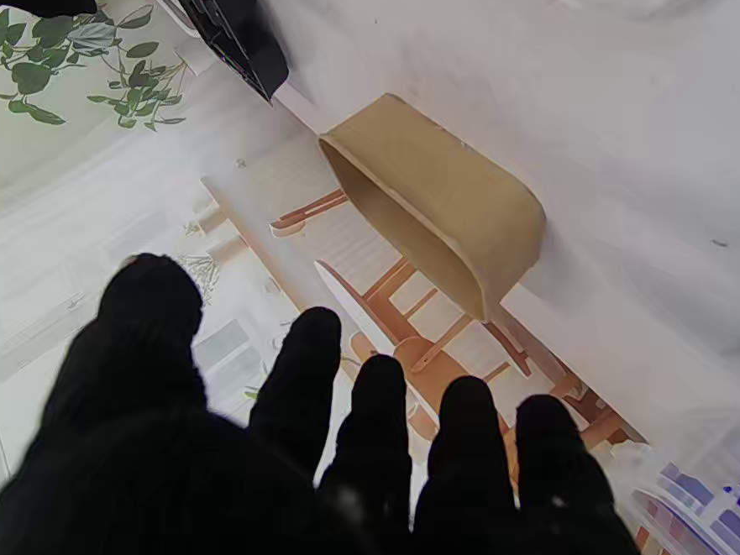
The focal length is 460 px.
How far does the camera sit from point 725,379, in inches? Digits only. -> 9.2
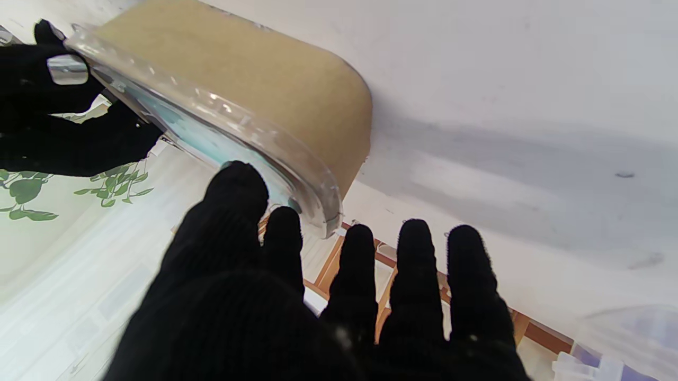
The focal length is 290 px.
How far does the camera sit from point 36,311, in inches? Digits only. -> 20.9
